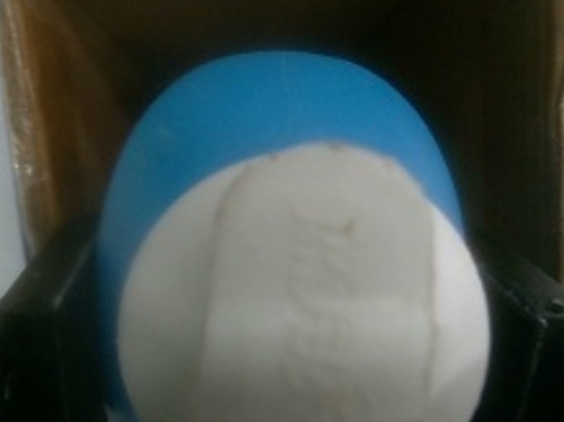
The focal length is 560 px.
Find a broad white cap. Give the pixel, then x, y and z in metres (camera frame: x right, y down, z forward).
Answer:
(302, 361), at (0.002, 0.016, 0.061)

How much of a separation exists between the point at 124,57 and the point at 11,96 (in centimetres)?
8.3

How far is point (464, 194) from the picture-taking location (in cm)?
14.2

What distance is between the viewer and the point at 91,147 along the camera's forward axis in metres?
0.127

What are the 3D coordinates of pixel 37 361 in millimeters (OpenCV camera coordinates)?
(-31, 19, 68)

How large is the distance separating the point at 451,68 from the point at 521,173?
0.038m

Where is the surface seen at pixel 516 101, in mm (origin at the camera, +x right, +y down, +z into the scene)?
(45, -21, 117)

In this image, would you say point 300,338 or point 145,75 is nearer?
point 300,338

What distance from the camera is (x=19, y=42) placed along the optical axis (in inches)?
3.71

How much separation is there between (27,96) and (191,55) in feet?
0.330

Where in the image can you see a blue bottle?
(271, 168)

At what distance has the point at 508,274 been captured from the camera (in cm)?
8.4

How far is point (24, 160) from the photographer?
9.5cm

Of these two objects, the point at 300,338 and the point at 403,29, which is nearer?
the point at 300,338

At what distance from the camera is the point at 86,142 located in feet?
0.413

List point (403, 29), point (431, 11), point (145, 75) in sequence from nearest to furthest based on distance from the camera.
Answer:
point (431, 11)
point (403, 29)
point (145, 75)

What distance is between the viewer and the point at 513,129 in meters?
0.119

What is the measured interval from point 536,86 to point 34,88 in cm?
9.2

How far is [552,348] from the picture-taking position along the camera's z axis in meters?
0.075
